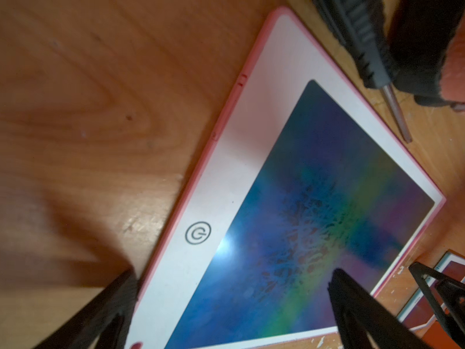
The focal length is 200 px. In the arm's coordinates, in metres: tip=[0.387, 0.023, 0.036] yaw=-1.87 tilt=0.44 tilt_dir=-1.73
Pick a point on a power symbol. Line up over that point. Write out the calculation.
Power symbol: at (198, 232)
Going straight down, the gripper lands at: (220, 257)
Error right in the picture: about -0.011 m
Error up in the picture: about 0.021 m
Picture right, in the arm's axes = (cos(yaw), sin(yaw)) = (cos(-1.87), sin(-1.87)) = (-0.295, -0.956)
Picture up, in the arm's axes = (-sin(yaw), cos(yaw)) = (0.956, -0.295)
Move = error right * picture right + error up * picture up = -0.011 * (-0.295, -0.956) + 0.021 * (0.956, -0.295) = (0.023, 0.004) m
Goal = tip + move = (0.387, 0.023) + (0.023, 0.004) = (0.410, 0.027) m
Distance to move = sqrt(0.023^2 + 0.004^2) = 0.023 m
Lined up before moving (within 0.02 m)? 0.023 >= 0.02, so no
